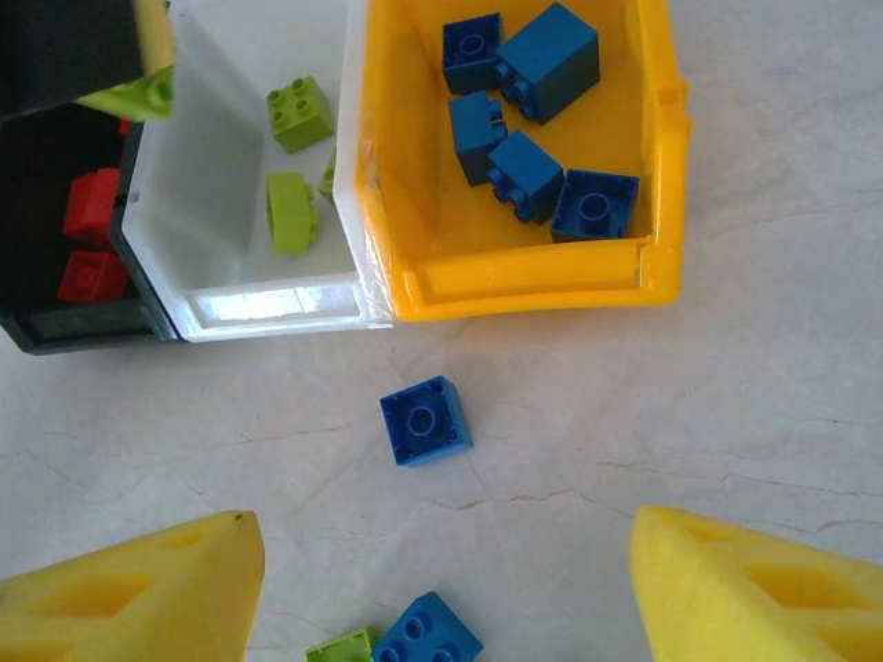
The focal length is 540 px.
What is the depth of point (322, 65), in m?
0.347
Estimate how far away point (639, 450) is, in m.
0.228
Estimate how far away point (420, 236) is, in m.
0.255
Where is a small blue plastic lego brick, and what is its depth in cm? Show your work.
Location: (549, 62)
Opposite edges: (522, 30), (577, 97)
Span in the image = √((577 - 522)² + (97 - 30)²) = 87 px
True span ≈ 4.2 cm
Distance from the camera = focal length × true span / span in the image = 540 × 4.2 / 87 = 26.1 cm
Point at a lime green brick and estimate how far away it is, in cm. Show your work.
Location: (298, 111)
Opposite edges: (285, 87), (312, 144)
Span in the image = √((312 - 285)² + (144 - 87)²) = 63 px
True span ≈ 3.8 cm
Distance from the camera = focal length × true span / span in the image = 540 × 3.8 / 63 = 32.6 cm
